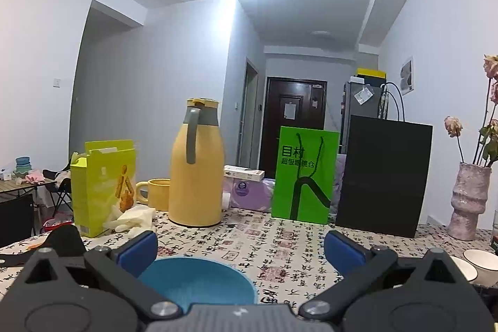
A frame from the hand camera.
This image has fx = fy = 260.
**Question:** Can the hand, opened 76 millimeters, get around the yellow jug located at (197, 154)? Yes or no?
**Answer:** No

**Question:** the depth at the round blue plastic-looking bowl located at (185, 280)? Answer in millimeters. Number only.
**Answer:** 335

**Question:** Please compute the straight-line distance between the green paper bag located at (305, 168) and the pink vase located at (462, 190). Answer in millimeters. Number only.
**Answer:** 552

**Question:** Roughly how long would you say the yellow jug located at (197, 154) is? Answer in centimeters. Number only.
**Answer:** 32.5

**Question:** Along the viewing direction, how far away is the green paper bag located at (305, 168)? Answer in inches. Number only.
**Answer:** 30.2

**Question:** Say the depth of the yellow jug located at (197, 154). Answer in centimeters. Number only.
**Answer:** 62.5

